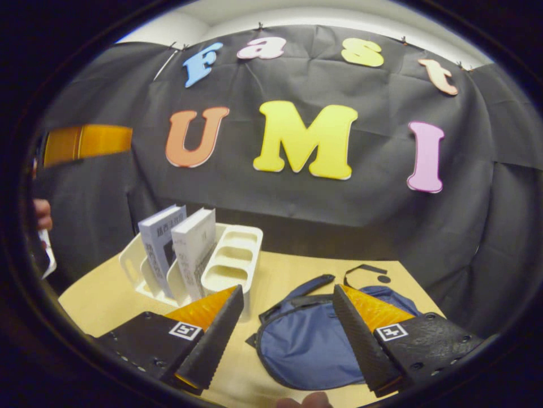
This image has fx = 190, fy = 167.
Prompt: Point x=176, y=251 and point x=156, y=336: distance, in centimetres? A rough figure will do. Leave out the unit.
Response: 33

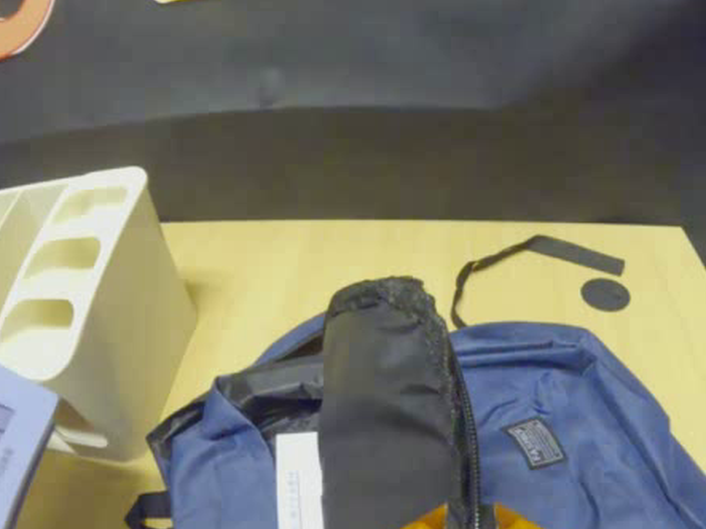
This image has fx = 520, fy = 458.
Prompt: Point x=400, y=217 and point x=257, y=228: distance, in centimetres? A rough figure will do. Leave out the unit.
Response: 21

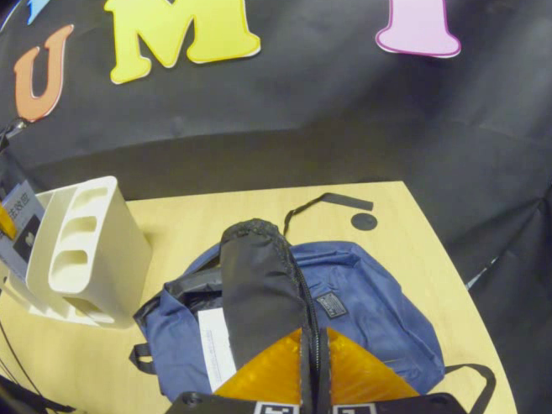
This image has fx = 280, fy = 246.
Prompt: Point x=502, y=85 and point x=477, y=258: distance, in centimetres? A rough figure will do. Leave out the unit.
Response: 58

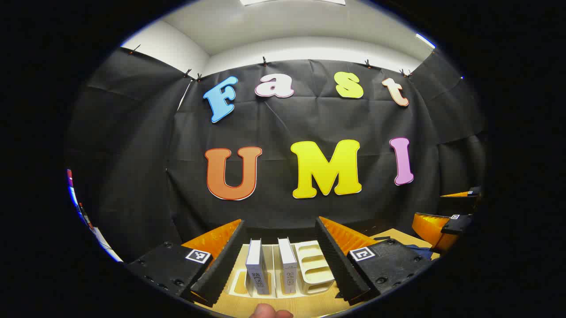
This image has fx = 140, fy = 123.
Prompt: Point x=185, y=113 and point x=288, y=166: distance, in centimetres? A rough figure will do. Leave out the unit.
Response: 32

